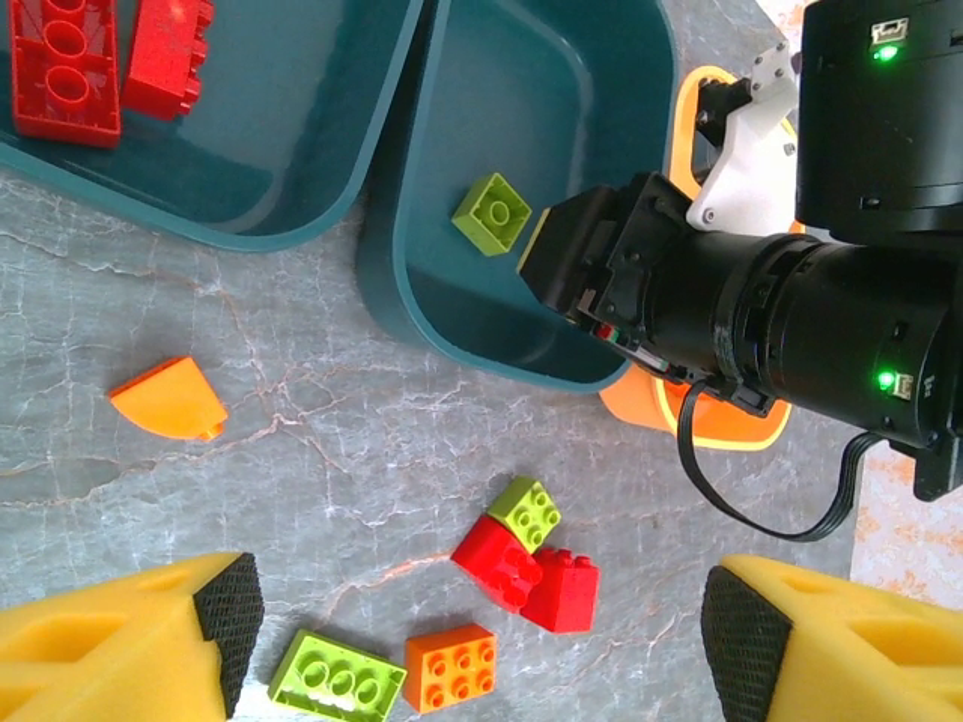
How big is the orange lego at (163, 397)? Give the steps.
True span: about 3.0 cm
Opposite edges: (147, 373), (190, 439)
Span in the image = sqrt((190 - 147)^2 + (439 - 373)^2) = 79 px
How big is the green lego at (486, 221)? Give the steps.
True span: about 3.8 cm
Opposite edges: (469, 239), (516, 192)
Span in the image = sqrt((516 - 469)^2 + (239 - 192)^2) = 66 px
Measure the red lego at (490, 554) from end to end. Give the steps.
True span: about 4.9 cm
Opposite edges: (470, 534), (528, 593)
Span in the image = sqrt((528 - 470)^2 + (593 - 534)^2) = 83 px
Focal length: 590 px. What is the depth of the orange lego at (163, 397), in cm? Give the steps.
Distance = focal length * true span / span in the image = 590 * 3.0 / 79 = 22.4 cm
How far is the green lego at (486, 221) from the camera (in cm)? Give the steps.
Distance = focal length * true span / span in the image = 590 * 3.8 / 66 = 34.0 cm
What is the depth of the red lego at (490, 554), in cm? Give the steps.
Distance = focal length * true span / span in the image = 590 * 4.9 / 83 = 34.8 cm
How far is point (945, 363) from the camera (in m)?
0.150
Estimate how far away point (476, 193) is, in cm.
32.8
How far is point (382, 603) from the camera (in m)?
0.313
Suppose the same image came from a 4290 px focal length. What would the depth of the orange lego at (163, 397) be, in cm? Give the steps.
Distance = focal length * true span / span in the image = 4290 * 3.0 / 79 = 162.9 cm
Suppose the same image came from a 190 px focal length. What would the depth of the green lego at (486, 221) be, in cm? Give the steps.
Distance = focal length * true span / span in the image = 190 * 3.8 / 66 = 10.9 cm
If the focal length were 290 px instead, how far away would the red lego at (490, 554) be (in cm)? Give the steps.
Distance = focal length * true span / span in the image = 290 * 4.9 / 83 = 17.1 cm
